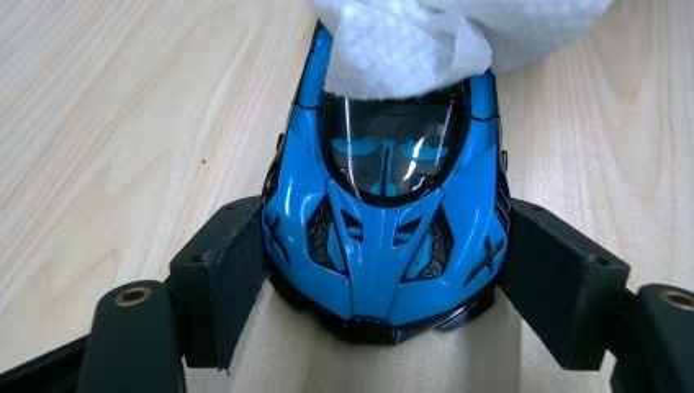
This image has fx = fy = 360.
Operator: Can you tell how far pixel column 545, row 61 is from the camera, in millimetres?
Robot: 143
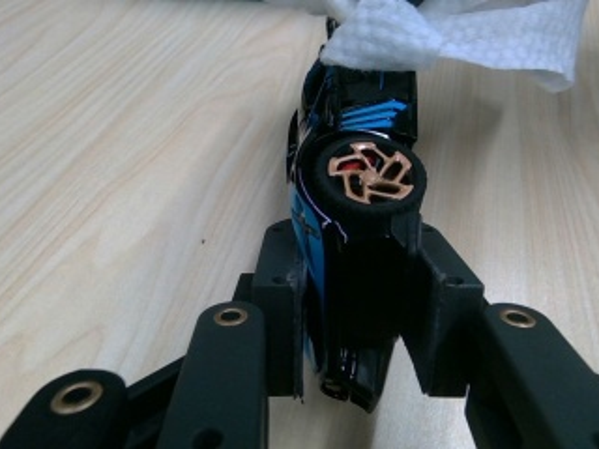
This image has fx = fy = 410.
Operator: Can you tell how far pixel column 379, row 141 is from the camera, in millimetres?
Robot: 73
